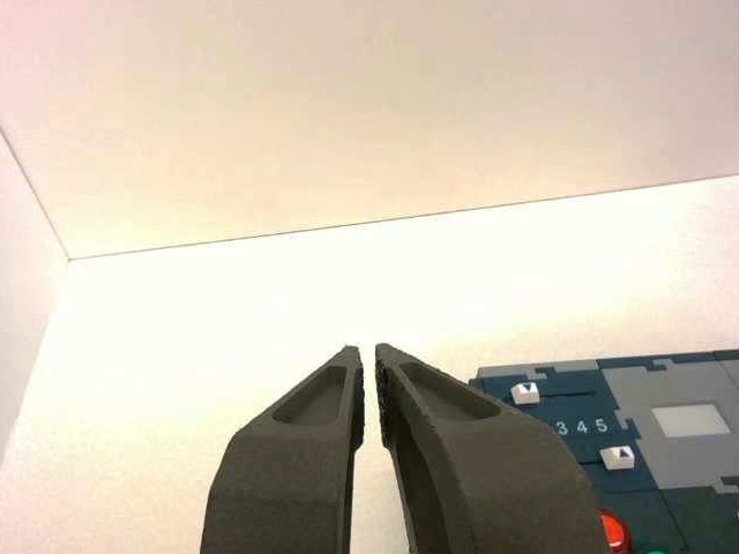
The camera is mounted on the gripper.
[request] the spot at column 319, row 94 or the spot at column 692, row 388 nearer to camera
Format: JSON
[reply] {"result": "spot at column 692, row 388"}
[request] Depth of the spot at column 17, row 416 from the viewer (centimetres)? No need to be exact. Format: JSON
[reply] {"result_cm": 47}
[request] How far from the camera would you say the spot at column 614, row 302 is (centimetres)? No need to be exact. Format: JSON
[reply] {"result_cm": 55}
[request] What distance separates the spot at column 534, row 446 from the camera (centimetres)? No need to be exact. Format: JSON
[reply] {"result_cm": 8}
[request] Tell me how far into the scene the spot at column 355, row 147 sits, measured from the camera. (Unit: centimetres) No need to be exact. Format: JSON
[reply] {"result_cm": 60}
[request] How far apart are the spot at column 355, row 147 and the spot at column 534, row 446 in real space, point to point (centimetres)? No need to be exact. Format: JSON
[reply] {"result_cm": 55}
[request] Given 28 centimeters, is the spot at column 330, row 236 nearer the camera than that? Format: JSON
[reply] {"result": false}
